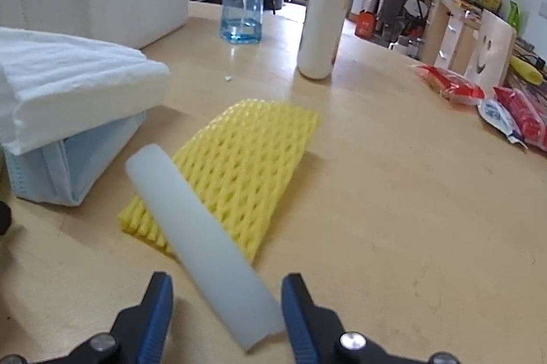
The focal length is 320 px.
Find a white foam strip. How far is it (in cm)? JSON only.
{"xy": [202, 245], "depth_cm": 13.0}
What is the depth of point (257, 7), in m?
0.30
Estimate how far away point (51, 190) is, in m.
0.15
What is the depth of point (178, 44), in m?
0.32
